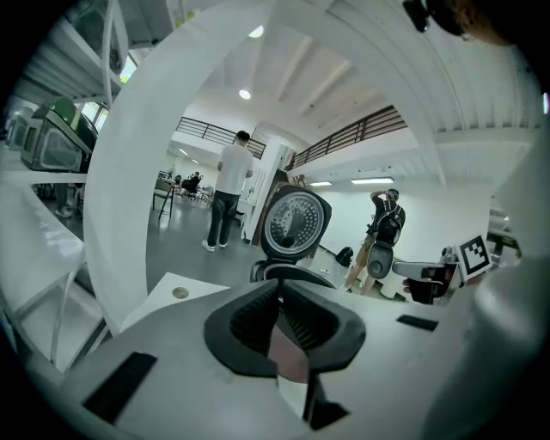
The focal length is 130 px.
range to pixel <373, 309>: 5 centimetres
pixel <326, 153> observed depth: 361 centimetres
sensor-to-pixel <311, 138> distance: 565 centimetres
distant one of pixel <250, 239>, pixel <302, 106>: pixel <302, 106>
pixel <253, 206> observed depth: 255 centimetres
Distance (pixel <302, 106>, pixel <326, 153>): 302 centimetres
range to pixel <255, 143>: 546 centimetres
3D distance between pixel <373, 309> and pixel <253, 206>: 258 centimetres
